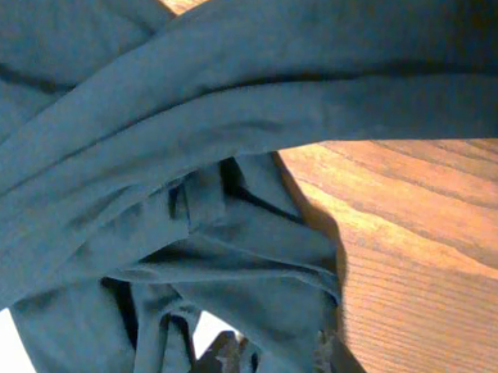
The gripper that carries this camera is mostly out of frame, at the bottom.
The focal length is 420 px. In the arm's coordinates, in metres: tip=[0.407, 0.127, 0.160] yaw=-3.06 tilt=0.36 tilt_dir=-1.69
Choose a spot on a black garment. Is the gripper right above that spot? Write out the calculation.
Black garment: pixel (82, 116)
Where the gripper would land: (258, 245)
Offset right in the image ≈ -0.105 m
Offset up in the image ≈ 0.079 m
Image right, in the arm's axes = (cos(yaw), sin(yaw)) = (cos(-3.06), sin(-3.06)) = (-0.997, -0.082)
Image up, in the arm's axes = (-sin(yaw), cos(yaw)) = (0.082, -0.997)
Move = offset right * image right + offset up * image up = -0.105 * (-0.997, -0.082) + 0.079 * (0.082, -0.997) = (0.111, -0.070) m
New position = tip + move = (0.407, 0.127) + (0.111, -0.070) = (0.518, 0.057) m
Length of the move = sqrt(0.111^2 + (-0.070)^2) = 0.131 m
Lined up (within 0.02 m)? 0.131 >= 0.02, so no
